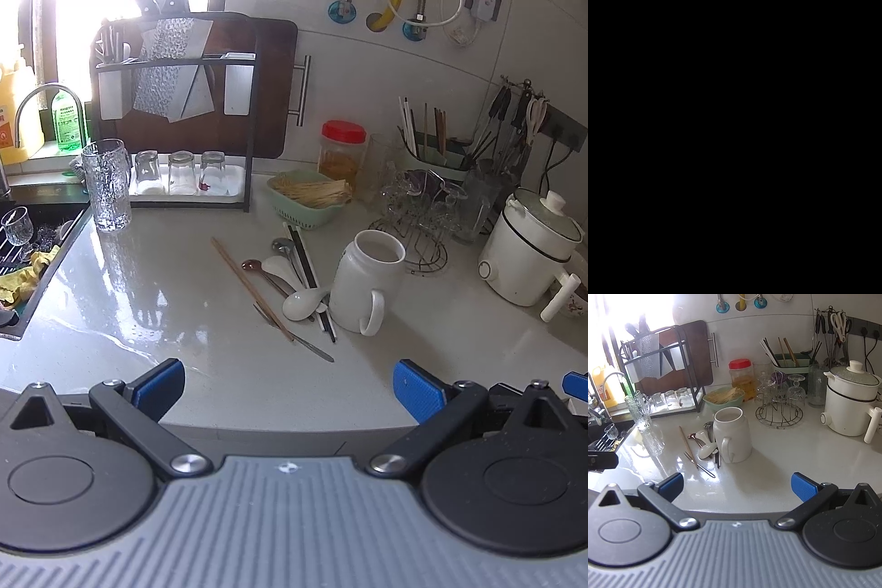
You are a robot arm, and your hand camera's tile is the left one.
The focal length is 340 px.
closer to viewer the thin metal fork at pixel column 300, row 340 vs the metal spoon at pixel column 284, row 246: The thin metal fork
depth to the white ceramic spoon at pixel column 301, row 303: 0.510 metres
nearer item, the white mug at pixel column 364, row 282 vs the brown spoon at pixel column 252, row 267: The white mug
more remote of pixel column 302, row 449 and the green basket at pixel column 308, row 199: The green basket at pixel column 308, row 199
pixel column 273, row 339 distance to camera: 0.477 metres
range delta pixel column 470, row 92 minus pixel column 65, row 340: 0.198 metres
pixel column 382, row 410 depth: 0.420 metres
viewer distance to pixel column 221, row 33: 0.497 metres
